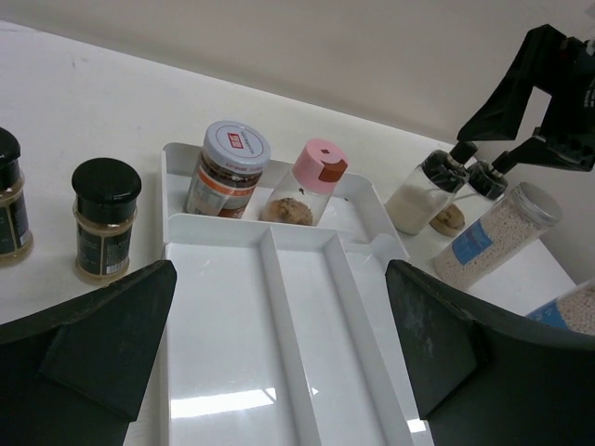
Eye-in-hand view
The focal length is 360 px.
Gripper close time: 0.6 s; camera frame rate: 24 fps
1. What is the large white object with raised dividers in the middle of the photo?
a divided tray
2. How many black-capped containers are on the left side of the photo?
two
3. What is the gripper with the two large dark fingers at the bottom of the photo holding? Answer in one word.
nothing
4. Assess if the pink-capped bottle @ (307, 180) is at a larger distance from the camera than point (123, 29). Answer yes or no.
No.
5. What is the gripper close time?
0.6 s
